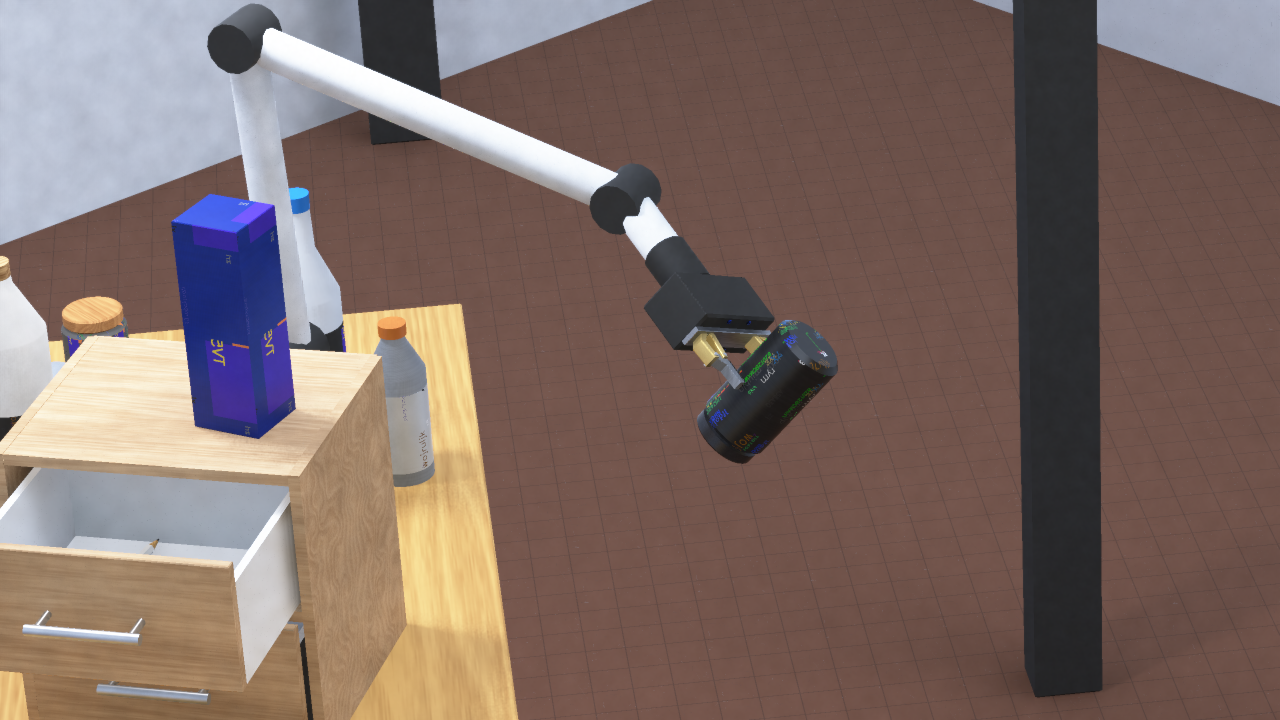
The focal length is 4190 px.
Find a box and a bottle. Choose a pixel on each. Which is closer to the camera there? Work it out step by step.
Box: at (234, 315), depth ≈ 386.4 cm
Bottle: at (405, 405), depth ≈ 441.2 cm
Depths: 386.4 < 441.2
Closer: box
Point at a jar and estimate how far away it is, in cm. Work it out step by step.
Pixel: (768, 391)
Edges: (713, 448), (820, 335)
Apparent size = √((820 − 713)² + (448 − 335)²) = 156 px
Actual size ≈ 15.2 cm
Depth = focal length × actual size / apparent size = 4190 × 15.2 / 156 = 408.3 cm
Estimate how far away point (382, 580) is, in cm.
410.5
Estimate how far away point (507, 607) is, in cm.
597.6
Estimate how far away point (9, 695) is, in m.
4.11
